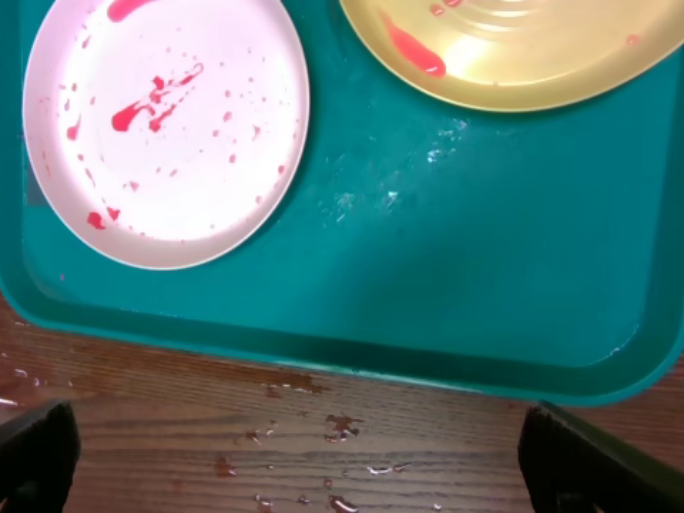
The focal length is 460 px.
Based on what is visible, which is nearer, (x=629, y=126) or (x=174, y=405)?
(x=629, y=126)

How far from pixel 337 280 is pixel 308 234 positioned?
31 millimetres

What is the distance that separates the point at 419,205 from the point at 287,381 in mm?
133

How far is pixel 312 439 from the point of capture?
0.288 meters

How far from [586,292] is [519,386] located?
60 millimetres

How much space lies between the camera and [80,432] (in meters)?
0.317

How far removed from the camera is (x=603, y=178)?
9.61 inches

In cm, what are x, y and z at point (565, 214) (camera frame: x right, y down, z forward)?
(11.3, -2.2, 24.9)

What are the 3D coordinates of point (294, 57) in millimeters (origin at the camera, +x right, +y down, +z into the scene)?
(-27, -111, 254)

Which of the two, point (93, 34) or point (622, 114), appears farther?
point (93, 34)

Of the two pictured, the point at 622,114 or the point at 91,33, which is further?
the point at 91,33

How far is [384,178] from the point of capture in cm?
26.1

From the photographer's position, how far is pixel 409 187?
10.21 inches

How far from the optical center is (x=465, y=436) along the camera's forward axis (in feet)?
0.893

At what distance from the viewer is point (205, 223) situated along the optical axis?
0.907ft

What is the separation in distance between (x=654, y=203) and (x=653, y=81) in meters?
0.058

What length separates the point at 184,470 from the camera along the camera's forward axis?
306 mm

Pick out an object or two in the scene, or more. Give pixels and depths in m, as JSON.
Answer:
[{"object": "tray", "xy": [486, 257], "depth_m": 0.257}, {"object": "white plate", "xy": [166, 130], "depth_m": 0.276}]
